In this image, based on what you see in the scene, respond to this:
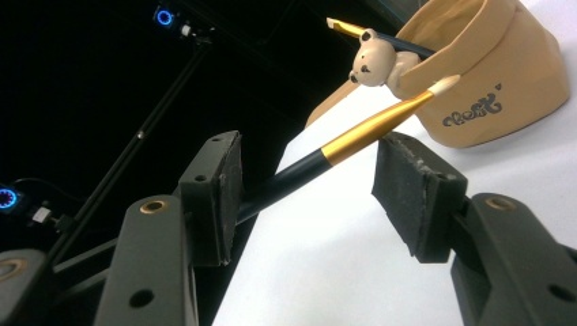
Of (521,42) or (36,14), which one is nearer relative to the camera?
(521,42)

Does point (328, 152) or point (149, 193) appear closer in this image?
point (328, 152)

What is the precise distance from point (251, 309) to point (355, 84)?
1.250 ft

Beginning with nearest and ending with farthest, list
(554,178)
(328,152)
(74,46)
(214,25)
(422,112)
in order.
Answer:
(328,152) → (554,178) → (422,112) → (74,46) → (214,25)

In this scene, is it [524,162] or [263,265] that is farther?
[263,265]

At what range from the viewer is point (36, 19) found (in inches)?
40.58

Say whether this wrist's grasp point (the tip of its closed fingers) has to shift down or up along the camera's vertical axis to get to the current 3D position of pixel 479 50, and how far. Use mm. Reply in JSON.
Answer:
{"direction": "up", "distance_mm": 62}

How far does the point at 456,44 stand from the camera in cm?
14.6

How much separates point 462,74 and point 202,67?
132.6cm

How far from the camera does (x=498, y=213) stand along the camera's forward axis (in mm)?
67

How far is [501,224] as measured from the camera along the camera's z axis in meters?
0.063

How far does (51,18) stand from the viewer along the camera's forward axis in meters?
1.052

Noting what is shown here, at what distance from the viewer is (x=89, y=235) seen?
970mm

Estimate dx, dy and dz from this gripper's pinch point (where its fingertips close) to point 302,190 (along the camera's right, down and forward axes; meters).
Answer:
(0.012, 0.034, 0.311)

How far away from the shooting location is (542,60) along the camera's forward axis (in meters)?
0.153

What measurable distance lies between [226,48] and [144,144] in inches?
23.75

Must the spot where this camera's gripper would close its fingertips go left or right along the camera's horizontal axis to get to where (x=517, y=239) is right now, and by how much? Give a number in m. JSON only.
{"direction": "right", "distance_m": 0.037}

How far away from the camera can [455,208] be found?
0.076m

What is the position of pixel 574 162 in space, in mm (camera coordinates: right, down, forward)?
(140, 0, 144)

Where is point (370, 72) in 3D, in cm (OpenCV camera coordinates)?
(4.9, -5.3, 17.5)

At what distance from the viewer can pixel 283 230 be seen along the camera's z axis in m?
0.411

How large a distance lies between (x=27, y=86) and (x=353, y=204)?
1.190 meters

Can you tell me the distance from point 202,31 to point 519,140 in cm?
136.5

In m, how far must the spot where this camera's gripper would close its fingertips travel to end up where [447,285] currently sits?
0.117

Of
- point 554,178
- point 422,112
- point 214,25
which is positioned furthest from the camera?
point 214,25

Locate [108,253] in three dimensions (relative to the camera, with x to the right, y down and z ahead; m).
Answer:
(-0.043, 0.022, 0.071)

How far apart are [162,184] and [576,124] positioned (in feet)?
3.755
